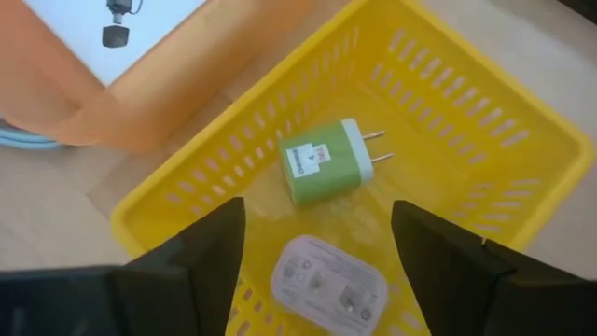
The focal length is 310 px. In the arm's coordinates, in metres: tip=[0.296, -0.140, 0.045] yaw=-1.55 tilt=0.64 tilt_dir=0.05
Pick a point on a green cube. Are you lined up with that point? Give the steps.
Green cube: at (325, 161)
Where the gripper would land, going straight down: (319, 231)
Offset right in the image ≈ 0.002 m
Offset up in the image ≈ 0.032 m
Image right, in the arm's axes = (cos(yaw), sin(yaw)) = (cos(-1.55), sin(-1.55)) = (0.021, -1.000)
Image up, in the arm's axes = (-sin(yaw), cos(yaw)) = (1.000, 0.021)
Move = offset right × image right + offset up × image up = 0.002 × (0.021, -1.000) + 0.032 × (1.000, 0.021) = (0.032, -0.001) m
Target = tip + move = (0.296, -0.140) + (0.032, -0.001) = (0.328, -0.141) m
Length of the move = √(0.032² + (-0.001)²) = 0.032 m
Lined up (within 0.02 m)? 0.032 ≥ 0.02, so no
